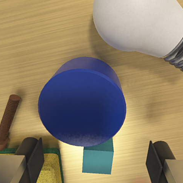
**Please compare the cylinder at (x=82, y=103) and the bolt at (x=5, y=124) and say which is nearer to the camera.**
the cylinder

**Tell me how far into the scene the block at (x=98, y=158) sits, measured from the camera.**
13.1 centimeters

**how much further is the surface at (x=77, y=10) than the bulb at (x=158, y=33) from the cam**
3.2 centimeters

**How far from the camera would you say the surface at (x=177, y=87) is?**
13.0 centimeters

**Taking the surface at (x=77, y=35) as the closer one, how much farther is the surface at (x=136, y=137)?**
3.0 centimeters

